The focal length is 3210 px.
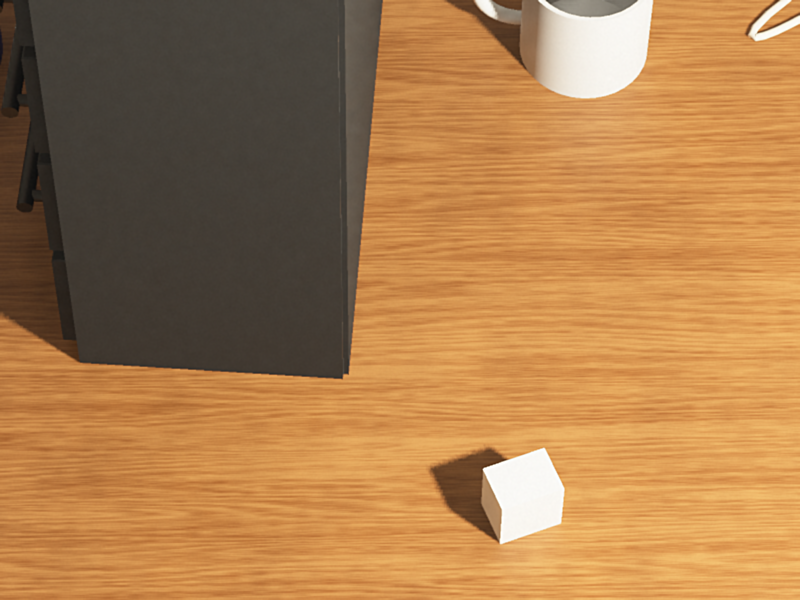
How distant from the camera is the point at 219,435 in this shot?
2.027 meters

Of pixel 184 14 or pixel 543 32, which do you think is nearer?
pixel 184 14

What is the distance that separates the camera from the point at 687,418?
2.037m

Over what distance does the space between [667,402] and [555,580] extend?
5.87 inches

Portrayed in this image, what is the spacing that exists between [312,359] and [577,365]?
0.171 m

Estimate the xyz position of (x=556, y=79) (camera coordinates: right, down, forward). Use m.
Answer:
(0.106, -0.149, 2.168)

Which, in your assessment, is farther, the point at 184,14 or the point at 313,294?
the point at 313,294

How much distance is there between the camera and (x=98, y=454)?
2019mm

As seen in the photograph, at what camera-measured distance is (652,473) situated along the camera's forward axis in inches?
79.30

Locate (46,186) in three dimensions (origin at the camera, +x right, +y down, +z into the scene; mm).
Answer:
(-211, -68, 1914)

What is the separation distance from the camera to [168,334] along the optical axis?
6.630 ft

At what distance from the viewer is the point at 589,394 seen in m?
2.046

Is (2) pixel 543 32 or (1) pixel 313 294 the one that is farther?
(2) pixel 543 32

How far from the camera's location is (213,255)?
6.375ft

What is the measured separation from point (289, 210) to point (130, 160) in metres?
0.101

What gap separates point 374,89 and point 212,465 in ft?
1.017

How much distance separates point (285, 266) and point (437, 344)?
15.9 cm

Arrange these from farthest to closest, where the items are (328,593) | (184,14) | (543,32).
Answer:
(543,32), (328,593), (184,14)

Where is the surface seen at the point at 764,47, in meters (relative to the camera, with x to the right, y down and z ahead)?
(0.250, -0.173, 2.202)

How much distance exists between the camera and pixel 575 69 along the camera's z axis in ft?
7.059

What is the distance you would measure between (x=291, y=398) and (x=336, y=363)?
1.46 inches

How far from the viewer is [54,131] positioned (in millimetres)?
1848

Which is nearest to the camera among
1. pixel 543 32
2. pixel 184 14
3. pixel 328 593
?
pixel 184 14
